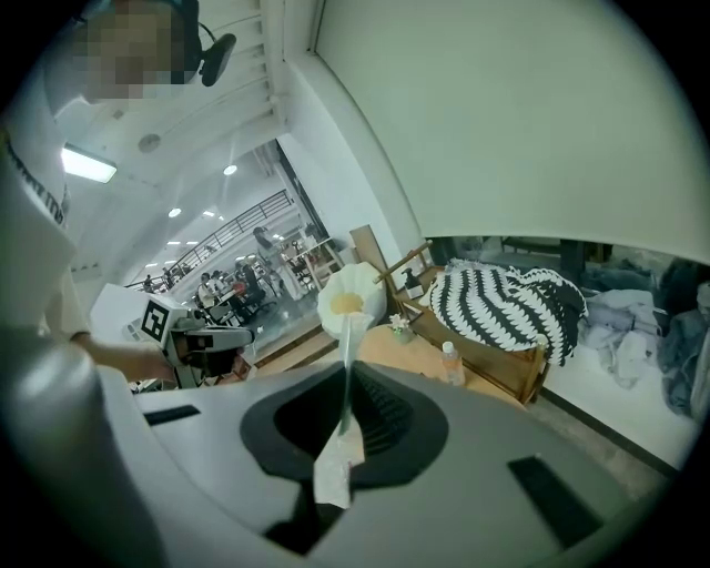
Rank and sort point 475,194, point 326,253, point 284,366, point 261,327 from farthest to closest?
point 261,327
point 326,253
point 284,366
point 475,194

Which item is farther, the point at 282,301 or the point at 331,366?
the point at 282,301

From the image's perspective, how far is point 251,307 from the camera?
371.9cm

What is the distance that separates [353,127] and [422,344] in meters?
1.428

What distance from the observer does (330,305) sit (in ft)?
6.390

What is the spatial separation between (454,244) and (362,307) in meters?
1.068

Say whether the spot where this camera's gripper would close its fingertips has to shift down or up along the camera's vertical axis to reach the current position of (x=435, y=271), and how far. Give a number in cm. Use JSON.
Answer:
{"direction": "up", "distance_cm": 11.1}

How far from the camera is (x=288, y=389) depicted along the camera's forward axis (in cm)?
6.6

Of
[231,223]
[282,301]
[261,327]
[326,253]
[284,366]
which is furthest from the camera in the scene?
[231,223]

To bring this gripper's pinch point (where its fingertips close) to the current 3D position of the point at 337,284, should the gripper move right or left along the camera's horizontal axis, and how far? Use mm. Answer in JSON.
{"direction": "left", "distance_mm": 176}

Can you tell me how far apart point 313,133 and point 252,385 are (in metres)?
1.906

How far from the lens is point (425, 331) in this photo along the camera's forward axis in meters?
0.827

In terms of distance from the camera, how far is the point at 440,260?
1.296 m

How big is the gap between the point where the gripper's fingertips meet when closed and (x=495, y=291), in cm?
60.6

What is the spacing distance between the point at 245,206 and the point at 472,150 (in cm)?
645.5

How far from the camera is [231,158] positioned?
5.241ft

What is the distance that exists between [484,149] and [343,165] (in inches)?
39.95

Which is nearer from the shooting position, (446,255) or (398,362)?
(398,362)

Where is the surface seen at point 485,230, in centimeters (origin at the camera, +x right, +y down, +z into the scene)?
(66.1, -25.8, 69.0)

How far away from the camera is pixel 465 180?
0.635 metres

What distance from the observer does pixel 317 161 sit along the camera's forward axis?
1600 mm

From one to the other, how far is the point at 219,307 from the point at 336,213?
3035 mm

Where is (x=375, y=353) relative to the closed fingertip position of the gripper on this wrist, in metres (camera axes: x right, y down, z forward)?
(0.130, 0.332, 0.752)

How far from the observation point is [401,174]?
99.9cm

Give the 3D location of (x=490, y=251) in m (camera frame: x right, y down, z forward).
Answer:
(1.218, -0.271, 1.223)

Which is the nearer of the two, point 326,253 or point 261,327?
point 326,253

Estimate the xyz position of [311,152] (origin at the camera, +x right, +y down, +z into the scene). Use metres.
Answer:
(-0.474, -1.482, 1.613)
